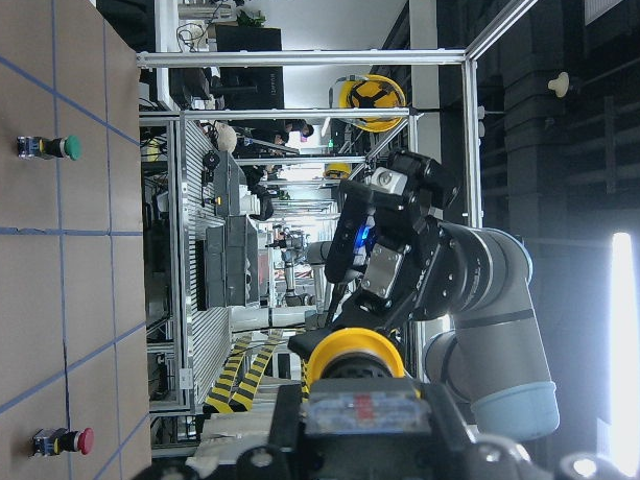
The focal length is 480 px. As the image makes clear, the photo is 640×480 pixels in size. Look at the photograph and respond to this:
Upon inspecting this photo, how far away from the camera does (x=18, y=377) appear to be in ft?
2.26

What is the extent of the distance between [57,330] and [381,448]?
2.742 feet

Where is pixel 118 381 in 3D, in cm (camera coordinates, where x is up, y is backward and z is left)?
(-31.6, -108.3, 44.9)

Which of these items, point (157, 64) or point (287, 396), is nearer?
point (287, 396)

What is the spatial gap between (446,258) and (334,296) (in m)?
0.08

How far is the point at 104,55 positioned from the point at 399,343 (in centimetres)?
104.7

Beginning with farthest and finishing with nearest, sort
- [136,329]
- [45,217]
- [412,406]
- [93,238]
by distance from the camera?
[136,329] > [93,238] > [45,217] > [412,406]

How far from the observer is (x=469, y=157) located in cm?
137.8

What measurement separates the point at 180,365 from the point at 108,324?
0.89 meters

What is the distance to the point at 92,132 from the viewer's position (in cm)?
99.6

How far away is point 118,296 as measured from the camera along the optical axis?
1105 millimetres

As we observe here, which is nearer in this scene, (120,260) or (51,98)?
(51,98)

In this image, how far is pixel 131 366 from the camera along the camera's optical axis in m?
1.18

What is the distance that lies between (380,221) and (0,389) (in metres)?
0.63

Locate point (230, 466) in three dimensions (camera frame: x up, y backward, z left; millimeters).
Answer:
(-51, -109, 20)

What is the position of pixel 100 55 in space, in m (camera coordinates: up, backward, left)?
(0.400, -1.048, 0.475)

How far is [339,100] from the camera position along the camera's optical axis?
1866 millimetres

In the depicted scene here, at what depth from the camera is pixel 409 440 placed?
12.2cm

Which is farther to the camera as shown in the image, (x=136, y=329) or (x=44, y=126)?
(x=136, y=329)

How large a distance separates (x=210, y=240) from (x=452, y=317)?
196.8cm

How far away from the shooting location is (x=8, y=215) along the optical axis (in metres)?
0.68

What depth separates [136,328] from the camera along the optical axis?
4.014 feet

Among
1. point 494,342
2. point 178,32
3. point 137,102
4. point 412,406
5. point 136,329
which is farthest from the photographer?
point 178,32
